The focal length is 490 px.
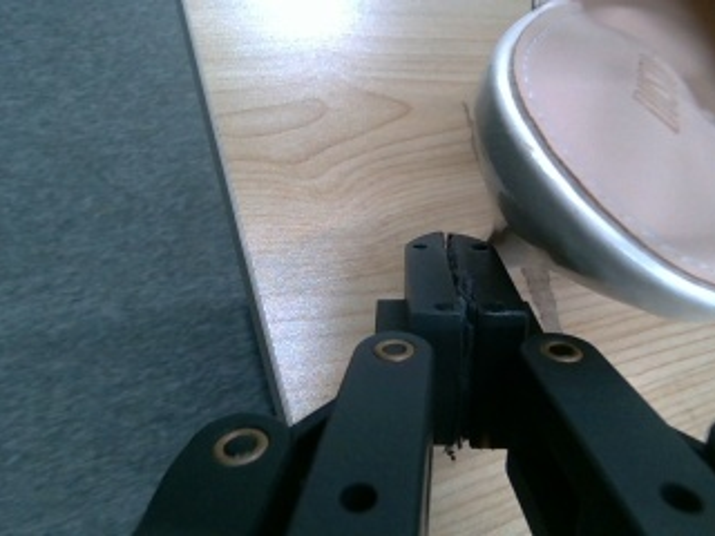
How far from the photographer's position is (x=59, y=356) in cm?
69.0

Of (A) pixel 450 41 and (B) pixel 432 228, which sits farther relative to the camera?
(A) pixel 450 41

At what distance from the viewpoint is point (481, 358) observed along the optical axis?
79 mm

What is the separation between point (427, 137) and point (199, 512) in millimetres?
116

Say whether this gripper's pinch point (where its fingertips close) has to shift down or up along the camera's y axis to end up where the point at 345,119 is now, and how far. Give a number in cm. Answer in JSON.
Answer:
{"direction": "up", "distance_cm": 4.3}

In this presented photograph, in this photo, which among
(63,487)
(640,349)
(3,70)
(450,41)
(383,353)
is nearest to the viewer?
(383,353)

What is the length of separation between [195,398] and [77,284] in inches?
9.38

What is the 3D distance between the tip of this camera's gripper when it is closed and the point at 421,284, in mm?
25

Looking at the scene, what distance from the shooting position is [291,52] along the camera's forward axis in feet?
0.458

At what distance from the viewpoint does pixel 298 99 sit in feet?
0.439

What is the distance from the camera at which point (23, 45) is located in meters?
0.852

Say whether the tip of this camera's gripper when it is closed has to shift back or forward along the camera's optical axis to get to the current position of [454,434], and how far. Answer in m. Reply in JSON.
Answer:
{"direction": "back", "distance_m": 0.030}

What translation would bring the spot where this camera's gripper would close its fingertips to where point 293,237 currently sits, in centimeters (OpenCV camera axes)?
(-3.4, -0.9, 0.8)

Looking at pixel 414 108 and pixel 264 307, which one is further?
pixel 414 108

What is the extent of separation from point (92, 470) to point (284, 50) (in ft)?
2.233

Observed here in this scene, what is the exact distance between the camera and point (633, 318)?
0.135 metres

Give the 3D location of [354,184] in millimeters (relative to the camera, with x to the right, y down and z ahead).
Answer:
(-1, -22, 128)

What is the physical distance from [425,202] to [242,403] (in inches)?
25.61

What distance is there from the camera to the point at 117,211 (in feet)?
2.578

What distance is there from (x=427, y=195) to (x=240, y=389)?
65.2cm

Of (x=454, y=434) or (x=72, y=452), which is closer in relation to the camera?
(x=454, y=434)

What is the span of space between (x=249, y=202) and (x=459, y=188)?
5.8 cm

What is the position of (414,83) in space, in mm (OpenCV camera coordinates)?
(18, -56, 147)

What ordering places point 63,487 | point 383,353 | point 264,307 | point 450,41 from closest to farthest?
point 383,353 < point 264,307 < point 450,41 < point 63,487

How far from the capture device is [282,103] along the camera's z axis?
5.19 inches

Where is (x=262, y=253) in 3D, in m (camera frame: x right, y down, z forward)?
(-0.022, -0.003, 0.115)

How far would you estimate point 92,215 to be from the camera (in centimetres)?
77.5
